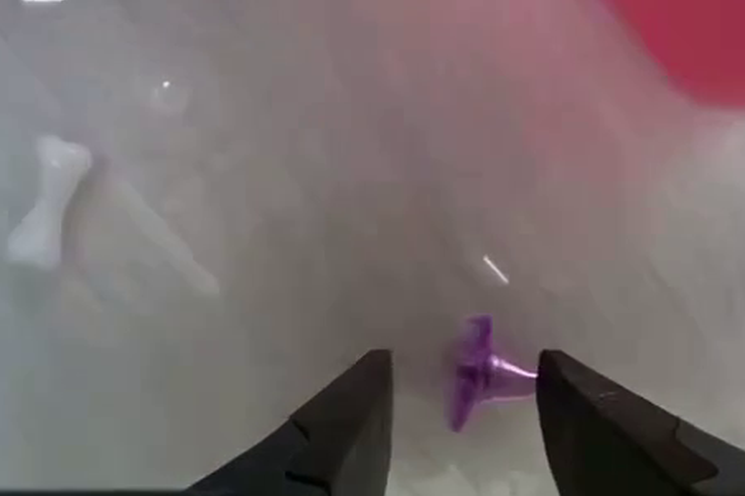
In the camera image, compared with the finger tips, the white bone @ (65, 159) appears higher.
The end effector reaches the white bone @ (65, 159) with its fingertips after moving 7.9 centimetres left, 4.3 centimetres up and 0.7 centimetres forward.
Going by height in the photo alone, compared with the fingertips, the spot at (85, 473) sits lower.
